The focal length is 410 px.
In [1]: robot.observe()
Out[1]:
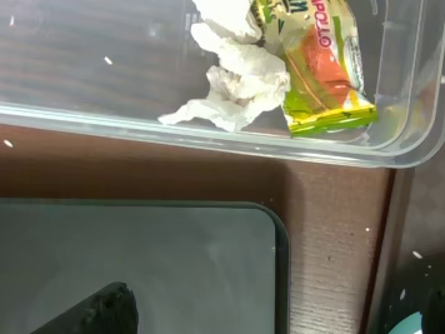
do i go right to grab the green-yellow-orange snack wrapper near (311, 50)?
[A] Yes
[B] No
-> A
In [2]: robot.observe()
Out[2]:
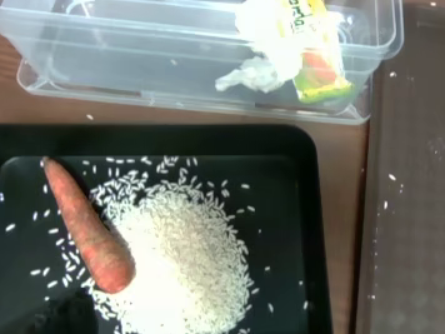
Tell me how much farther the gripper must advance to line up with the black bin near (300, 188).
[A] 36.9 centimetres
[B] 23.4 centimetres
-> B
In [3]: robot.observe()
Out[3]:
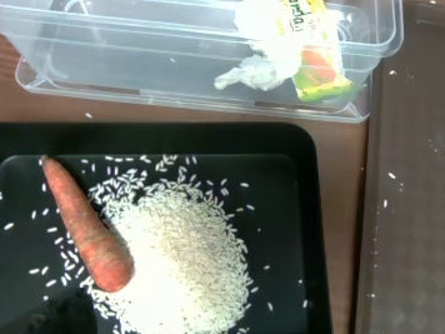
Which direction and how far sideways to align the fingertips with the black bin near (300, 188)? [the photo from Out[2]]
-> right by 2.0 centimetres
